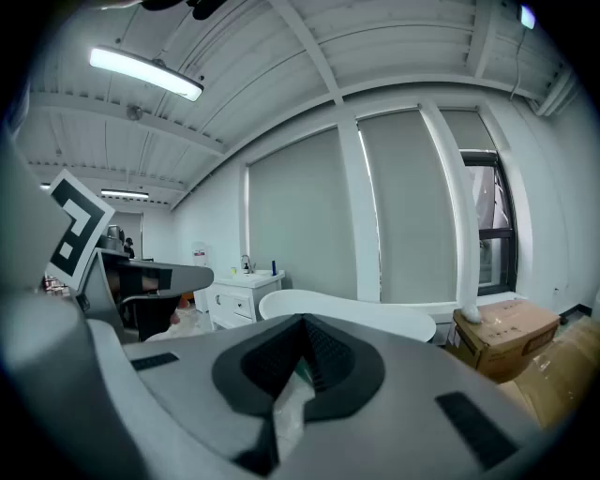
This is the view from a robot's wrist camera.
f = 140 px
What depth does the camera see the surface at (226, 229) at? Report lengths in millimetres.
~2219 millimetres
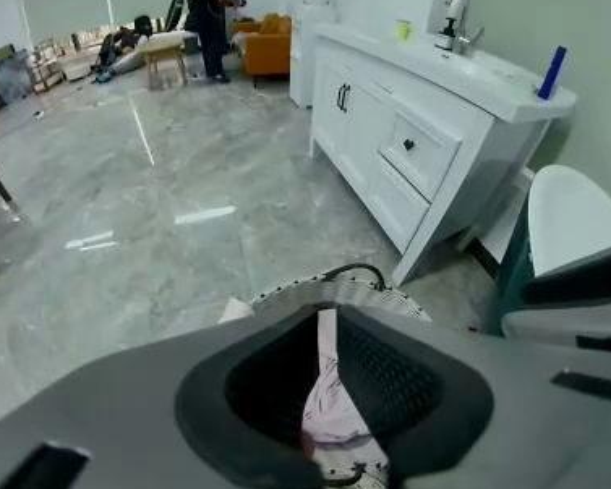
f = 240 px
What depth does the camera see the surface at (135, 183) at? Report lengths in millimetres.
~1334 millimetres
